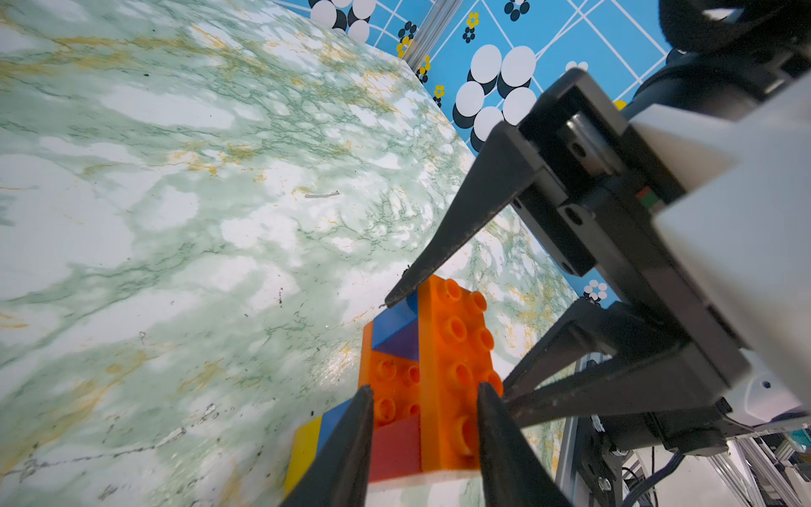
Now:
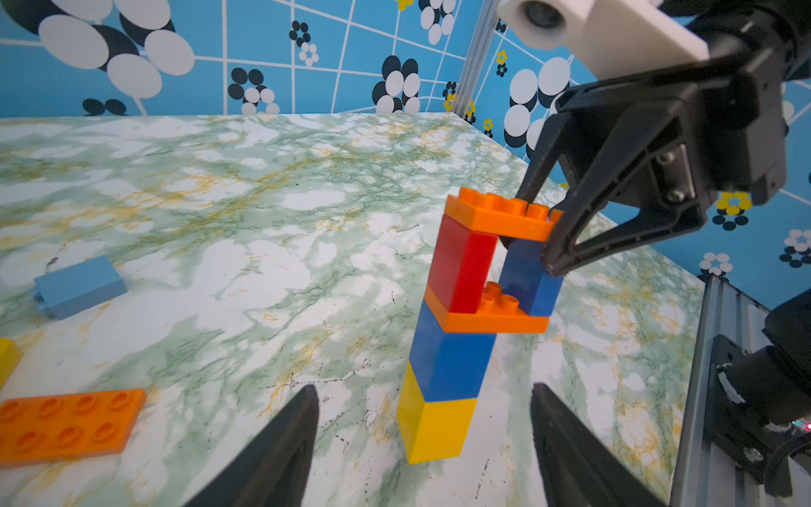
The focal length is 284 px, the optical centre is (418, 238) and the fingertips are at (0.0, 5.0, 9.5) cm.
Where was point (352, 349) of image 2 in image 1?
[189, 385]
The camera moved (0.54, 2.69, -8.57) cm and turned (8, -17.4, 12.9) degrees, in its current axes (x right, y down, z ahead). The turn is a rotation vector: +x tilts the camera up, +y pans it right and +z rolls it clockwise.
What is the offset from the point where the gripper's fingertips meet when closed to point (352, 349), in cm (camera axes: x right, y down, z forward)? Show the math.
Same point in image 1: (189, 385)
Lens distortion: small
Corrected for the turn = (189, 385) rotated by (-8, 17.4, -12.9) degrees = (330, 447)
Parallax in y = 447 - 349 = 98 px
Pixels from centre = 447 - 238 = 209 px
Depth = (focal length · move down - pixels from centre · move ahead) / parallax = (284 · 2.69 - 209 · (-8.57)) / 98 = (763.96 - (-1791.13)) / 98 = 2555.09 / 98 = 26.1 cm
Right of the camera ≈ -6.1 cm
Down from the camera ≈ 9.5 cm
From the fingertips = (right, down, depth) - fingertips = (-6.1, 9.5, 26.1) - (0.0, 5.0, 9.5) = (-6.1, 4.5, 16.6) cm
Would closing now pinch that exact spot? no
